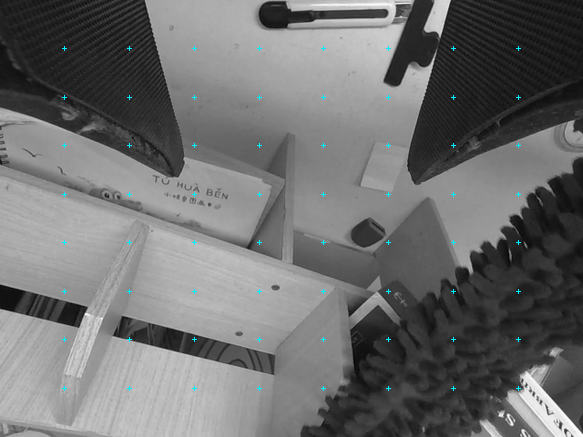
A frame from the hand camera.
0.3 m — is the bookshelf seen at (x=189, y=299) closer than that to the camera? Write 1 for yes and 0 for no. 0
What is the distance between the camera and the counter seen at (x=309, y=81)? From where the picture was taken, the counter seen at (x=309, y=81) is about 0.461 m away.
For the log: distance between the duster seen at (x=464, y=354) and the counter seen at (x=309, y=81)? Going straight from the duster seen at (x=464, y=354) to the counter seen at (x=309, y=81) covers 0.364 m.
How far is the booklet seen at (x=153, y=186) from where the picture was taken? The distance between the lens and the booklet seen at (x=153, y=186) is 0.401 m.
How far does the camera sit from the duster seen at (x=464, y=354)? The range from the camera to the duster seen at (x=464, y=354) is 0.212 m.
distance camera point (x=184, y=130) Along the camera's viewing axis, point (x=184, y=130) is 0.508 m out.
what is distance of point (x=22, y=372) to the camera From the lens, point (x=22, y=372) is about 0.297 m away.
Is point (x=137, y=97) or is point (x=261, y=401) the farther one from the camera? Ranking point (x=137, y=97) and point (x=261, y=401) by depth, the farther comes out as point (x=261, y=401).
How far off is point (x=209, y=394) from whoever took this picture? From the viewpoint of this photo, point (x=209, y=394) is 0.354 m away.
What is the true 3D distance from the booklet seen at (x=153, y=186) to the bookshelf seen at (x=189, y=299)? The distance of the booklet seen at (x=153, y=186) from the bookshelf seen at (x=189, y=299) is about 0.135 m.
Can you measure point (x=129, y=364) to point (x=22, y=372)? From point (x=129, y=364) to point (x=22, y=372) it is 0.083 m.
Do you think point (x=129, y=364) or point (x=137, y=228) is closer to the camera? Comparing how far point (x=129, y=364) and point (x=137, y=228) are from the camera, the nearer is point (x=137, y=228).
